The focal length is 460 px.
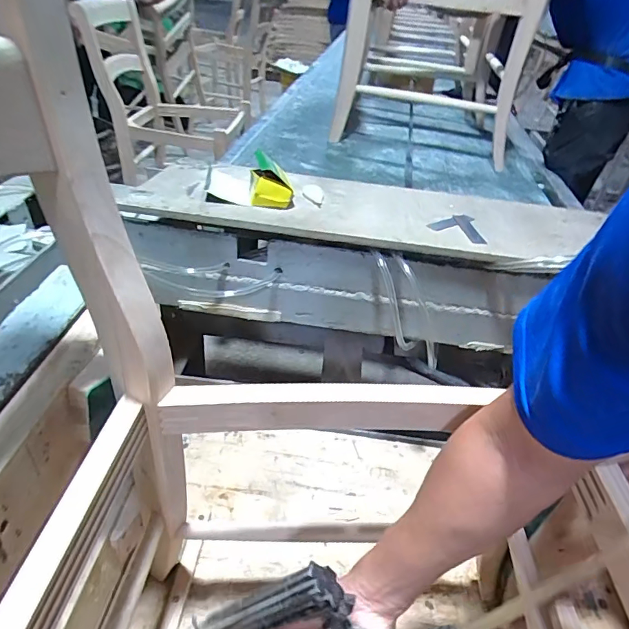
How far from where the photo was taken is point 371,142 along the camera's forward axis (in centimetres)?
140.5

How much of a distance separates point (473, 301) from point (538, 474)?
15.64 inches

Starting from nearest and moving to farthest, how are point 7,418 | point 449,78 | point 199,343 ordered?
point 7,418 < point 199,343 < point 449,78

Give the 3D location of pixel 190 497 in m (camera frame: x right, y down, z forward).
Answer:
(-0.208, 0.307, 0.772)

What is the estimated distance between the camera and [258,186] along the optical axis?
0.703 m

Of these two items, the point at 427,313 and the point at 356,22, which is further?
the point at 356,22

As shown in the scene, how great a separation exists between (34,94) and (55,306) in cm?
23.5

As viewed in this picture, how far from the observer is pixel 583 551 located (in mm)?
549

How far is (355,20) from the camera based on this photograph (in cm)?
122.7

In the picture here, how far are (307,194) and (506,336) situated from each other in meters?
0.407

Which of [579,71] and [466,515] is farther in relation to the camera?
[579,71]

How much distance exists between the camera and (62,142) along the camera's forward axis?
0.289 m

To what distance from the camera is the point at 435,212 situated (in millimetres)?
783

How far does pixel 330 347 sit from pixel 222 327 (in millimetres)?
258

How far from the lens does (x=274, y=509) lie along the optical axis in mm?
768

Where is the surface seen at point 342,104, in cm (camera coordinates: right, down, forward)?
(7.9, -59.3, 130.0)

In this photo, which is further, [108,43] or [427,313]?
[108,43]

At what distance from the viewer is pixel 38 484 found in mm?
371

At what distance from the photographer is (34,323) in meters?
0.431

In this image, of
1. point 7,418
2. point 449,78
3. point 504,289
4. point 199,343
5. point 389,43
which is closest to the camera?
point 7,418

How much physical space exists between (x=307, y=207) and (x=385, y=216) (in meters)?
0.132

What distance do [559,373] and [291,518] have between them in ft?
1.968

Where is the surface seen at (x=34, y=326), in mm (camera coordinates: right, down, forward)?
(-261, 11, 427)
